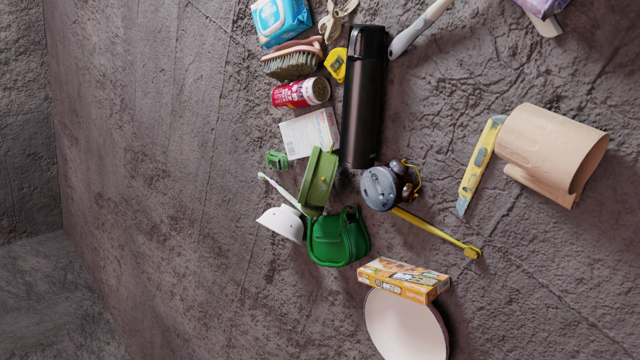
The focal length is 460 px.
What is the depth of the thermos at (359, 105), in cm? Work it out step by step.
Edges: (368, 24), (357, 169)
True size across the line of sight ≈ 25.0 cm
Size in the image = √((368 − 357)² + (169 − 24)²) = 145 px
Distance = focal length × true size ÷ size in the image = 460 × 25.0 ÷ 145 = 79.3 cm
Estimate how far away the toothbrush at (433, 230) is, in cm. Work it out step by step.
Edges: (390, 209), (480, 256)
True size across the line of sight ≈ 17.4 cm
Size in the image = √((480 − 390)² + (256 − 209)²) = 102 px
Distance = focal length × true size ÷ size in the image = 460 × 17.4 ÷ 102 = 78.5 cm
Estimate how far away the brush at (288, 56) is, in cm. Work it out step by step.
Edges: (262, 67), (323, 54)
True size across the line of sight ≈ 12.2 cm
Size in the image = √((323 − 262)² + (67 − 54)²) = 62 px
Distance = focal length × true size ÷ size in the image = 460 × 12.2 ÷ 62 = 90.5 cm
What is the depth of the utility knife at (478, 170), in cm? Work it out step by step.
Edges: (500, 114), (458, 213)
True size across the line of sight ≈ 16.3 cm
Size in the image = √((500 − 458)² + (213 − 114)²) = 108 px
Distance = focal length × true size ÷ size in the image = 460 × 16.3 ÷ 108 = 69.4 cm
